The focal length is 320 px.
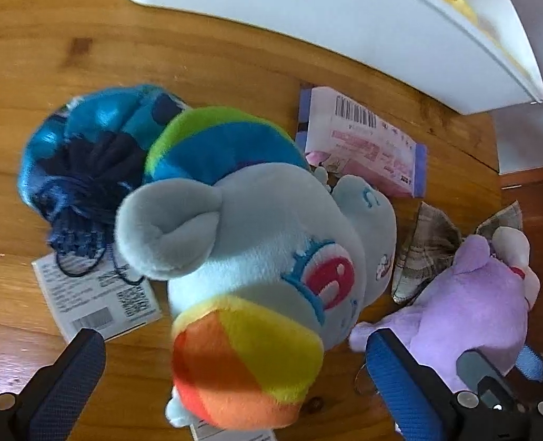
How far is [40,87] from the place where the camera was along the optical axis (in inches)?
4.83

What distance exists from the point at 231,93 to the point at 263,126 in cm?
6.3

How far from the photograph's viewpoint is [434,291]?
0.165m

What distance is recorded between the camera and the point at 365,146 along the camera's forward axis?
0.170 meters

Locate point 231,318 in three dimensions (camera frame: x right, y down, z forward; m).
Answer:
(-0.010, 0.025, 0.079)

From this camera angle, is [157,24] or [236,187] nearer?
[236,187]

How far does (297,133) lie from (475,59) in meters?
0.125

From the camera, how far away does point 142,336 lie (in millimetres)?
135

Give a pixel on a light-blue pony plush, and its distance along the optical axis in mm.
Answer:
[274, 226], 89 mm

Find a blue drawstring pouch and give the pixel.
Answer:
(84, 152)

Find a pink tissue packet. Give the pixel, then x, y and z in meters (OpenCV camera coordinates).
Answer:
(363, 147), at (0.051, -0.040, 0.169)

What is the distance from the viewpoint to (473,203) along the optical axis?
241mm

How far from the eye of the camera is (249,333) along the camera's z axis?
0.260ft

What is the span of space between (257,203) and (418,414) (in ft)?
0.243

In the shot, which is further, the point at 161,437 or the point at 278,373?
the point at 161,437

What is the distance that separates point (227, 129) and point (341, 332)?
7.8 cm

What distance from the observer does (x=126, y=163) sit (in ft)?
0.325

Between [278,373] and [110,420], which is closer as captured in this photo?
[278,373]

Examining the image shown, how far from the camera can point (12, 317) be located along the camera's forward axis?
110mm

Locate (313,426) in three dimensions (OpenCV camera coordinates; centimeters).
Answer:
(3.0, 12.3, 16.7)
